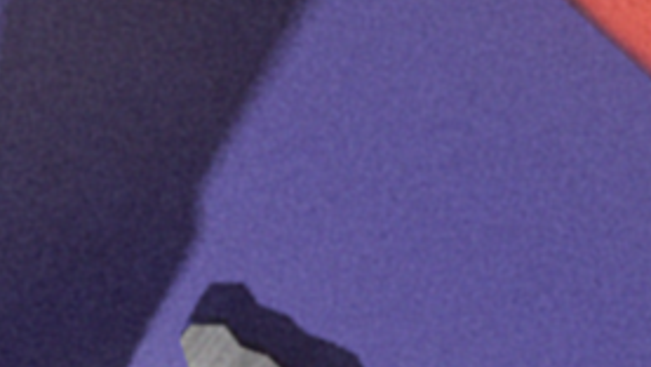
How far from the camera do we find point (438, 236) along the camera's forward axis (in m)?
0.120

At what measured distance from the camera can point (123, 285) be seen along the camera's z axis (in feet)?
0.397

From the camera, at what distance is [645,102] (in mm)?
115

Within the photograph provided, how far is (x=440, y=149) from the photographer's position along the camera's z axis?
116 millimetres

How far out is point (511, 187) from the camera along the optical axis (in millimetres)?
118

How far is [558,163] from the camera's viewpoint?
11.7cm

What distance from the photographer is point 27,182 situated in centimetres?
11.6

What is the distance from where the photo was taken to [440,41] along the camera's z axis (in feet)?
0.366
